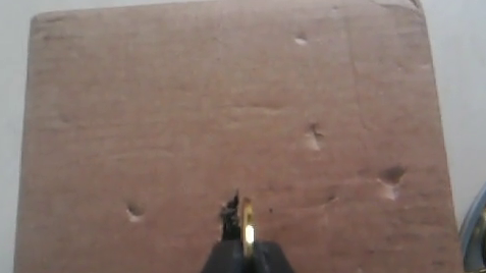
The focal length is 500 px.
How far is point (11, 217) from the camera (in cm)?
27.5
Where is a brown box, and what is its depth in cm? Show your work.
Pixel: (294, 101)
Opposite edges: (19, 199), (450, 199)
Apparent size = 450 − 19 = 431 px
Real size ≈ 13.4 cm
Distance = focal length × real size / apparent size = 500 × 13.4 / 431 = 15.5 cm
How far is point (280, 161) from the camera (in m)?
0.158
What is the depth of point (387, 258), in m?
0.148
